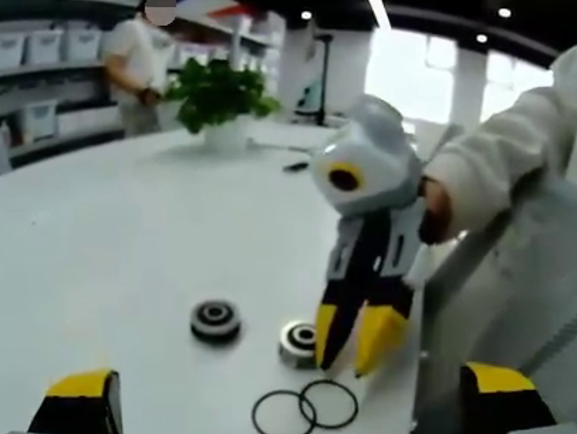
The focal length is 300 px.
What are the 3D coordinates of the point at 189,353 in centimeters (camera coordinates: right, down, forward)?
(-8.0, 10.9, 21.6)

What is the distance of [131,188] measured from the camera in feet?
1.874

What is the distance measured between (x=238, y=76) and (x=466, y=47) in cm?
517.6

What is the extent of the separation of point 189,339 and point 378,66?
5393mm

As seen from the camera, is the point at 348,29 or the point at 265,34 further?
the point at 348,29

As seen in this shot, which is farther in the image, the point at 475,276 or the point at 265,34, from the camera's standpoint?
the point at 265,34

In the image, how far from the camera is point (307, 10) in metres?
4.463

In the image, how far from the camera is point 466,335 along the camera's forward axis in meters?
0.242

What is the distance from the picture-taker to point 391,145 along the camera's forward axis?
20.9 cm

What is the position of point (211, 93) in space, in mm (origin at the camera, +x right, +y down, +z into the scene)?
(-222, -360, 806)

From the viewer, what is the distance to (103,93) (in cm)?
231.9

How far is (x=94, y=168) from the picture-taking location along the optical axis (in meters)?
0.710

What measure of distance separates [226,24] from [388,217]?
151.50 inches

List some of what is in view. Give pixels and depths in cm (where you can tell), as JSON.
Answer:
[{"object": "rings", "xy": [303, 409]}, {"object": "plant", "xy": [219, 97], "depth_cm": 81.3}, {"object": "person", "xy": [138, 51], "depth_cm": 128.0}]

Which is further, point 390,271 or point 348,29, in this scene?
point 348,29

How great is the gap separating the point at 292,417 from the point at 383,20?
5338 millimetres

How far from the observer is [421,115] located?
4.596 m

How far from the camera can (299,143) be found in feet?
3.843
